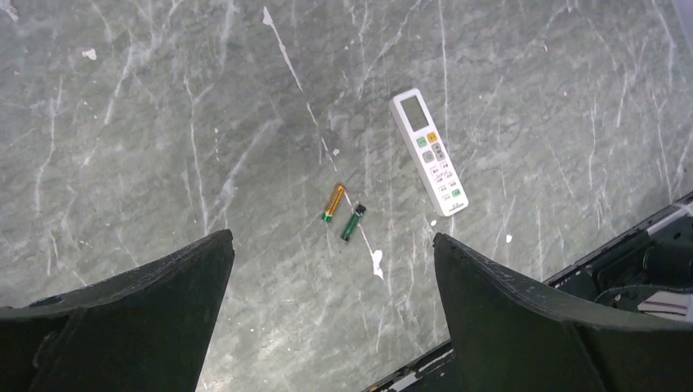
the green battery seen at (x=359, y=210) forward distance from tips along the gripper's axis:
156 millimetres
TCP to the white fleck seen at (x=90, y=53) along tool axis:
240 millimetres
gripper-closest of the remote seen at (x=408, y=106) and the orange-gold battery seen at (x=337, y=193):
the orange-gold battery
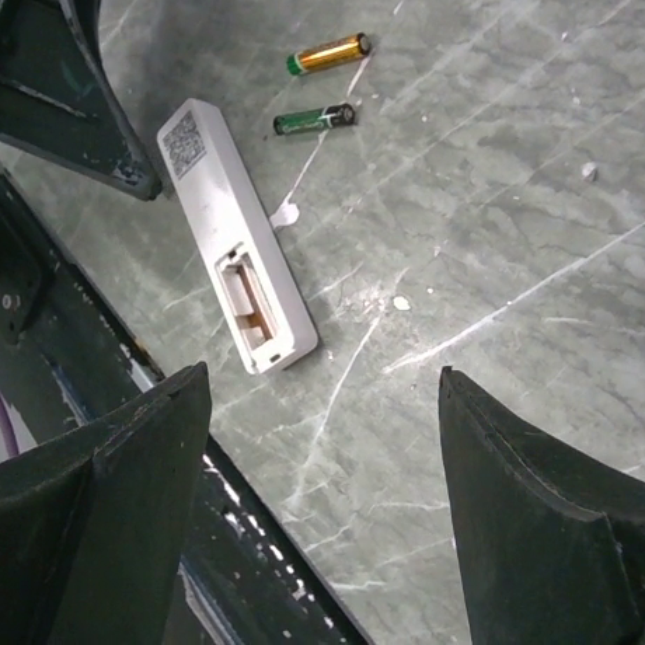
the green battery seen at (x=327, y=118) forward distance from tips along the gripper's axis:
170 millimetres
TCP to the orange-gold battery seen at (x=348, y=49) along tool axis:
187 millimetres
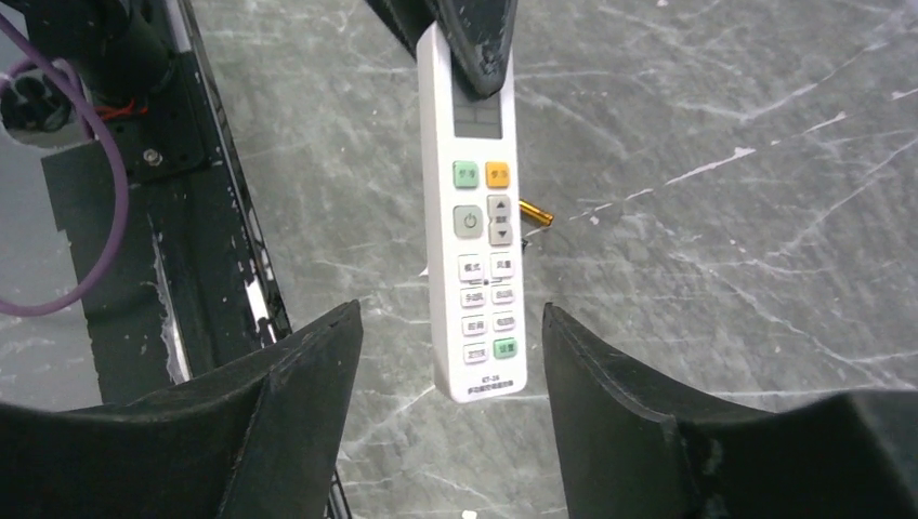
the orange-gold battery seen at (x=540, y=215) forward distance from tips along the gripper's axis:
189 millimetres
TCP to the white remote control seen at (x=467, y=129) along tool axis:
72 millimetres
